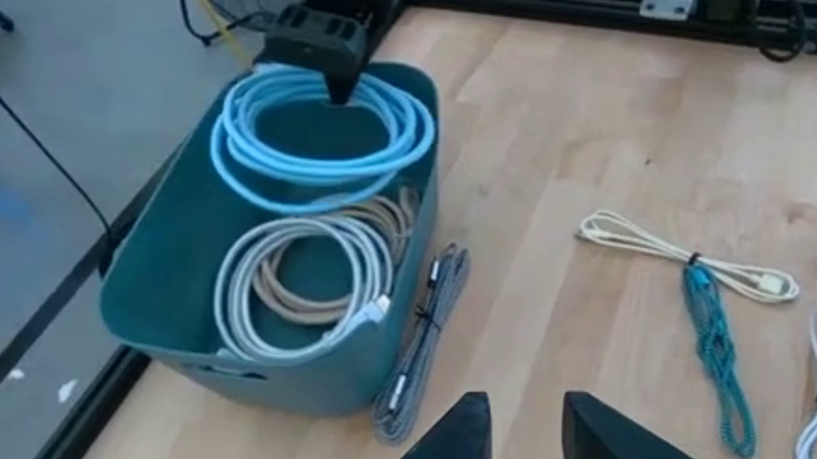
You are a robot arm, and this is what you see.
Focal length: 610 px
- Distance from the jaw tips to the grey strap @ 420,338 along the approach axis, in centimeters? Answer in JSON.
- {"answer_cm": 33.5}
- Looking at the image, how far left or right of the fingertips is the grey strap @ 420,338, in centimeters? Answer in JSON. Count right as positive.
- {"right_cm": -4.6}
